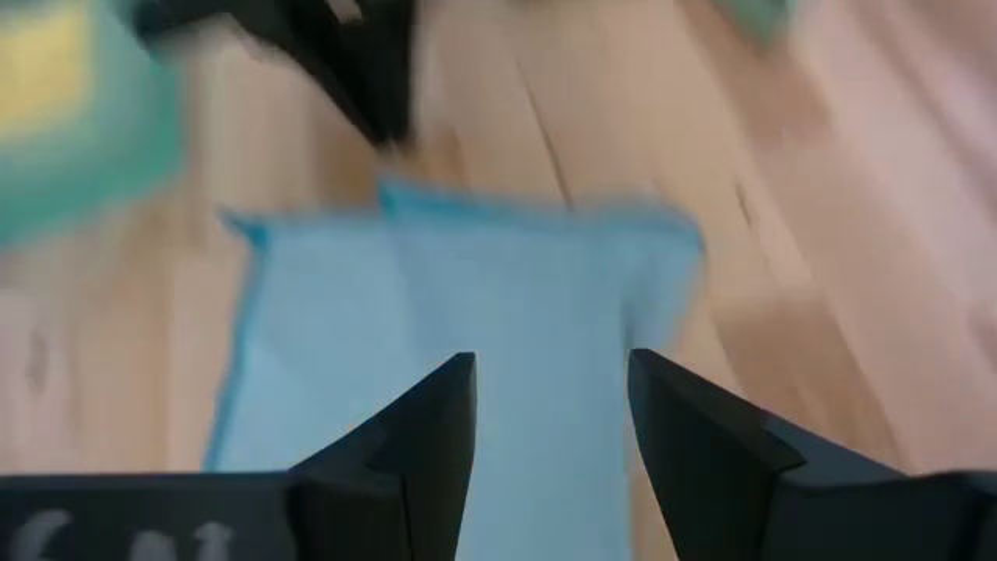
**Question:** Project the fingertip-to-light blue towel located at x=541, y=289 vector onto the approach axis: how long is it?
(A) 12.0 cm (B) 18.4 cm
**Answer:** (A)

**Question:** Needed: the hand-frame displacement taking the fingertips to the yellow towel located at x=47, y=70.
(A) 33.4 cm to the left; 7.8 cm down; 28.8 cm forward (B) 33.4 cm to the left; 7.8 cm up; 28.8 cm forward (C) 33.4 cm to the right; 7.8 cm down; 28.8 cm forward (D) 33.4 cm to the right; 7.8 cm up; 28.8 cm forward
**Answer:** (B)

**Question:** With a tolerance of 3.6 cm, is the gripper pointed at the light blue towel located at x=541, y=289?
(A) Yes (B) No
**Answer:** (A)

